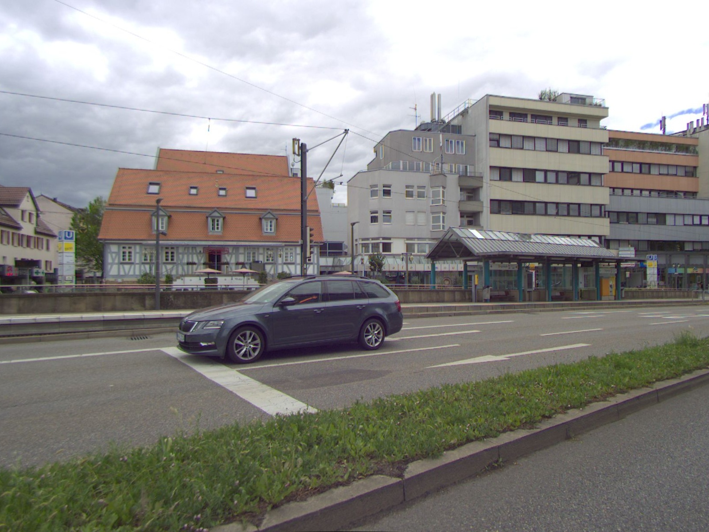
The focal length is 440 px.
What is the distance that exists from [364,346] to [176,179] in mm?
37842

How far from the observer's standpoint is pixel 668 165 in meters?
68.5

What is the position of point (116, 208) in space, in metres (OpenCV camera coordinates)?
(-20.25, -4.70, 36.85)

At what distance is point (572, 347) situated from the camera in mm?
8915

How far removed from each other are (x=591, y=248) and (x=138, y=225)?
126 ft

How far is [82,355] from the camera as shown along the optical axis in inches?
324

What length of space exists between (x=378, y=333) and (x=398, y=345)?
2.03ft

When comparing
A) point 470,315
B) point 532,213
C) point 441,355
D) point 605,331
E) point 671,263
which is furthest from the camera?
point 671,263

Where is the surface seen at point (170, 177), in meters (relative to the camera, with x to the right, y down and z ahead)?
(-17.42, -7.99, 41.13)

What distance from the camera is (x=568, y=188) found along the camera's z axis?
5491cm

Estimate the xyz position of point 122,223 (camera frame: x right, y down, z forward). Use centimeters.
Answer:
(-1936, -344, 3624)

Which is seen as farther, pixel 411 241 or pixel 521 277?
pixel 411 241

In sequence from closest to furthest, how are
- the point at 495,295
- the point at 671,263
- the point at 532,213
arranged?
the point at 495,295 < the point at 532,213 < the point at 671,263

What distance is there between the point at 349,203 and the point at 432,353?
152 ft

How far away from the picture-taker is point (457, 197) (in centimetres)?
5177

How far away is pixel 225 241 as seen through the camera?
3732 centimetres

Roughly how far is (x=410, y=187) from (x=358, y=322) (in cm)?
4361

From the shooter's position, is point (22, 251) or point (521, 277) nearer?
point (521, 277)

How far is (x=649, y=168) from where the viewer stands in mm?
67375

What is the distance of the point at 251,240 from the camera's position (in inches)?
1490

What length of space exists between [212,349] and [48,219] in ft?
254

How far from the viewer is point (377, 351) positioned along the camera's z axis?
27.5 feet

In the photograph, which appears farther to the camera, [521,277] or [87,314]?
[521,277]
